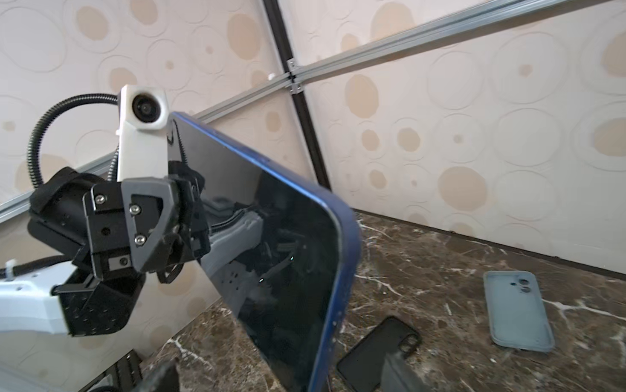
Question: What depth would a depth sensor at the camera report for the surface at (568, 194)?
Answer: approximately 555 mm

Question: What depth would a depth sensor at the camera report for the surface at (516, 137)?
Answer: approximately 569 mm

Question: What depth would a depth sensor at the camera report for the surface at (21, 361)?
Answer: approximately 529 mm

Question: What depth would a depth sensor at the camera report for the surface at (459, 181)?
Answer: approximately 682 mm

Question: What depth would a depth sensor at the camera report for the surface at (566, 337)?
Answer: approximately 458 mm

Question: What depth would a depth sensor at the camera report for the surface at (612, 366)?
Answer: approximately 413 mm

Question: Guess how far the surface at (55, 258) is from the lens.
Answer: approximately 268 mm

